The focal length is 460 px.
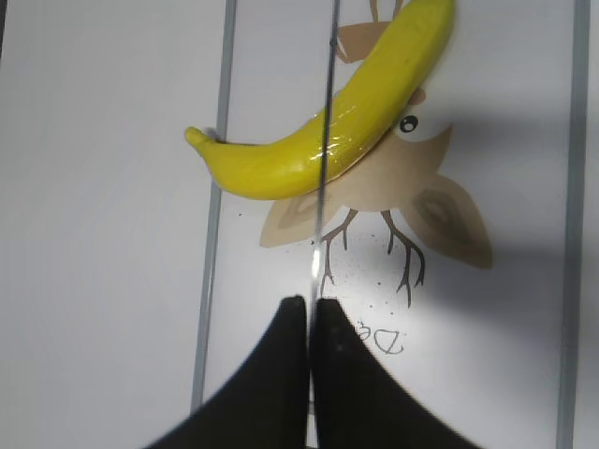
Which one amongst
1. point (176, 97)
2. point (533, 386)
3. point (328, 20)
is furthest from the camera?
point (176, 97)

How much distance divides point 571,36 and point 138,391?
0.353m

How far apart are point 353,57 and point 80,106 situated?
210 mm

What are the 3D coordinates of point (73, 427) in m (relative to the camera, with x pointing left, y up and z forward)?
(0.167, -0.158, 0.338)

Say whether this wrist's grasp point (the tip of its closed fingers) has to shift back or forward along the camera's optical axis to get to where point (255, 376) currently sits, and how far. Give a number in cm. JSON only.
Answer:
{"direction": "back", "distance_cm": 4.0}

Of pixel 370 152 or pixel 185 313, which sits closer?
pixel 370 152

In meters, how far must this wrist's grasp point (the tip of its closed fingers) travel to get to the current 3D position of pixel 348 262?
0.164

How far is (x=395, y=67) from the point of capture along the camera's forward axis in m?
0.250

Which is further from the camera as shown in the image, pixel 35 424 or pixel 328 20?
pixel 35 424

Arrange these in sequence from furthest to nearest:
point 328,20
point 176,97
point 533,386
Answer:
point 176,97 > point 328,20 > point 533,386

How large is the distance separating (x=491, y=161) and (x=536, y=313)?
8.7cm

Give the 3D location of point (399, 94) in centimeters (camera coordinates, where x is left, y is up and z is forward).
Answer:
(-5.3, 6.4, 25.3)

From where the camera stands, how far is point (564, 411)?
9.68 inches

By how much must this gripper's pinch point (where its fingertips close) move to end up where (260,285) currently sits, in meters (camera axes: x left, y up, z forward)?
(0.029, -0.016, 0.177)

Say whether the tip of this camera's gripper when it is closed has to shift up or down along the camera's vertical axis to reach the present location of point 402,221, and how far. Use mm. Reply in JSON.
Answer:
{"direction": "up", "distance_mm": 26}

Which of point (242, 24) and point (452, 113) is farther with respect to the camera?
point (242, 24)

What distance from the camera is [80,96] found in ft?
1.150

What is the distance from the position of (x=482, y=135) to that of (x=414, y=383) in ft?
0.489

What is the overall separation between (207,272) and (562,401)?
8.62 inches

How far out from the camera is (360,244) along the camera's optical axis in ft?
0.920

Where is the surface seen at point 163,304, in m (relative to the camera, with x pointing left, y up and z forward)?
(0.097, -0.066, 0.322)

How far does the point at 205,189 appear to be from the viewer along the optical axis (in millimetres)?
317

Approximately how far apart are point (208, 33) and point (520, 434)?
31.5 centimetres

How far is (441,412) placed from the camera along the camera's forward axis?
0.862 ft

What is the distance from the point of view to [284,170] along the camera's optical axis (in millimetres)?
267

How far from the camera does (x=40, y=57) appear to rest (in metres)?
0.363

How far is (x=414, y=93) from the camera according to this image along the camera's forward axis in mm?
277
